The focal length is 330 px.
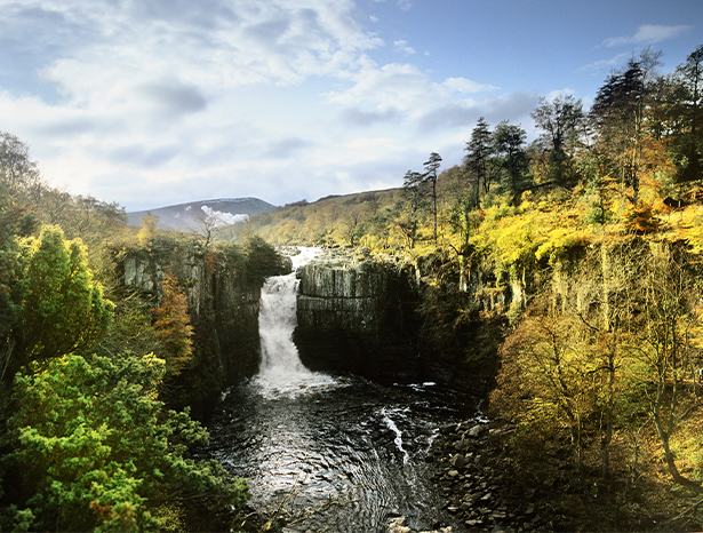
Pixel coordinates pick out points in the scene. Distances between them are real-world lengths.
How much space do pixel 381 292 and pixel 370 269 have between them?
8.72 ft

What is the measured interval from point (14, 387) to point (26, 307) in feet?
9.96

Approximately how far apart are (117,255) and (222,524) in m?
20.3

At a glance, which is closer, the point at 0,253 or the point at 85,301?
the point at 0,253

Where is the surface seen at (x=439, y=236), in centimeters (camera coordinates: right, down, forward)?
(1022, -352, 3797)

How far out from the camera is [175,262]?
26828mm

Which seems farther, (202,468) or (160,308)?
(160,308)

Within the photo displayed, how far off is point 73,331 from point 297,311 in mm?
23976

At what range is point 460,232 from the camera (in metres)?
33.8

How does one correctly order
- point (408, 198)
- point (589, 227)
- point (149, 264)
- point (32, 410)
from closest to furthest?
point (32, 410), point (589, 227), point (149, 264), point (408, 198)

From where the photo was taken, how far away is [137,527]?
6.95 m

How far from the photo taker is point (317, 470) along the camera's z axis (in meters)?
17.2

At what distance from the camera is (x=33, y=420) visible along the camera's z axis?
348 inches

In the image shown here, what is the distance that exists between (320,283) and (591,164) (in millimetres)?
27918

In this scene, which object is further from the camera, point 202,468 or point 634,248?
point 634,248

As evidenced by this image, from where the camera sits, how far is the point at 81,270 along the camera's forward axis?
480 inches

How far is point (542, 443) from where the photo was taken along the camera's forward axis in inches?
641

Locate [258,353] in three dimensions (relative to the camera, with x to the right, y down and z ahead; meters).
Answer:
(-9.34, 8.82, 32.97)

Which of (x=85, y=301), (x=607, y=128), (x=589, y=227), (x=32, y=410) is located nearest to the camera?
(x=32, y=410)

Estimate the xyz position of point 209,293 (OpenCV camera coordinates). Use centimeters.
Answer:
(-1294, 245, 2984)

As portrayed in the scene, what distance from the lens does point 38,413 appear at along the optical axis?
29.1 ft

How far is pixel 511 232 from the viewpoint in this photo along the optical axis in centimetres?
2439

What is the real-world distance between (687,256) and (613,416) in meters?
8.29
